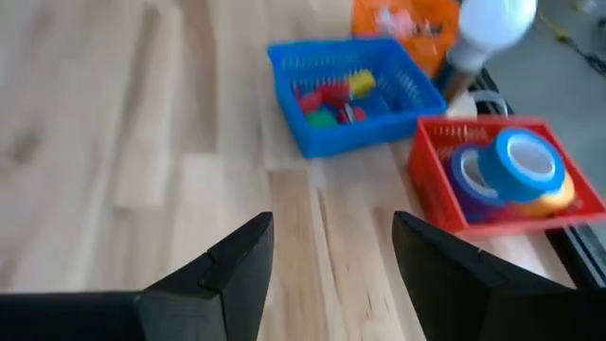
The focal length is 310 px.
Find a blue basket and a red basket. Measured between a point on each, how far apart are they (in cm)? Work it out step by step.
Blue basket: pixel (312, 62), depth ≈ 32.7 cm
Red basket: pixel (442, 134), depth ≈ 30.2 cm
Offset in the image plane ≈ 15.0 cm
Depth offset = 32.7 - 30.2 = 2.5 cm
Straight-line distance = √(offset in the image plane² + depth offset²) = √(15.0² + 2.5²) = 15.2 cm
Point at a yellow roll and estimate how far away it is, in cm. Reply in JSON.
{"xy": [554, 200], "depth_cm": 26.6}
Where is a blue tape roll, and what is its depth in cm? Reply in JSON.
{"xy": [523, 170], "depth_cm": 24.4}
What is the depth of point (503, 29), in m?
0.255
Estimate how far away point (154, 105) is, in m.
0.301
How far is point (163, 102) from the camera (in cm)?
30.5
